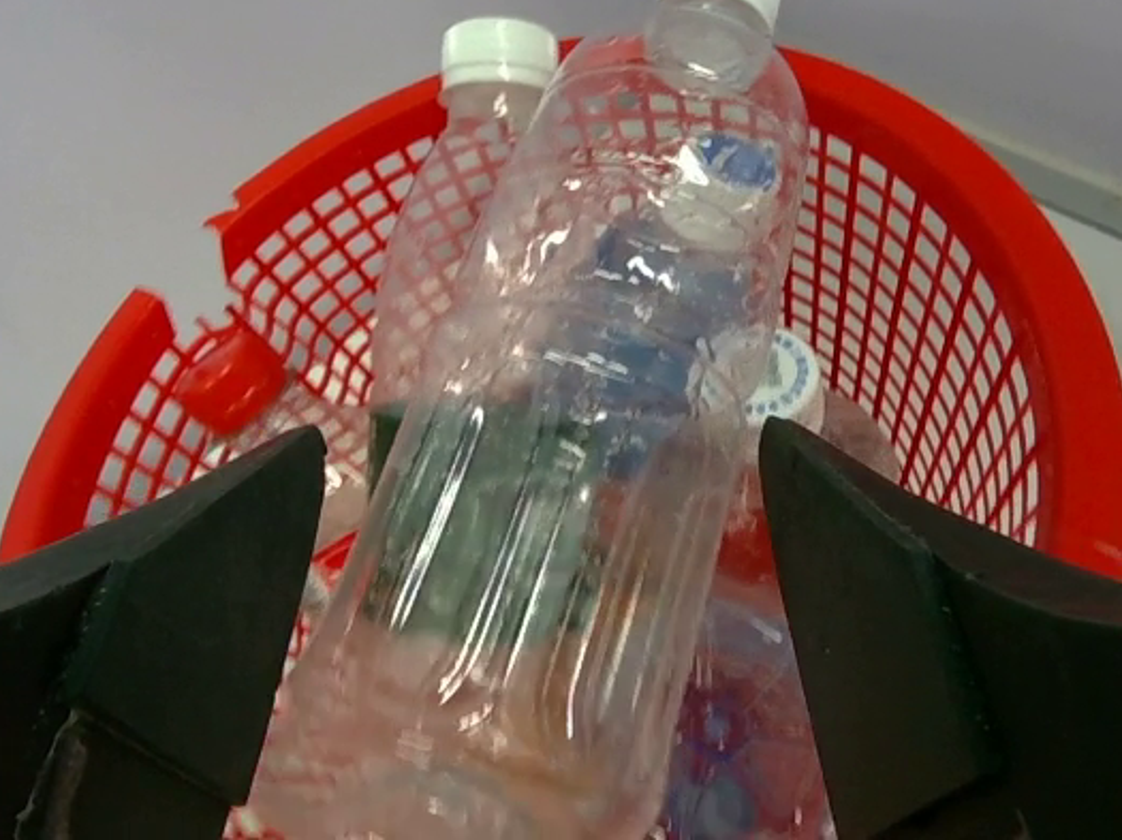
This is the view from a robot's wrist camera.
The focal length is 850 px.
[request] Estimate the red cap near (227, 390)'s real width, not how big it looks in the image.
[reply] 2.8cm
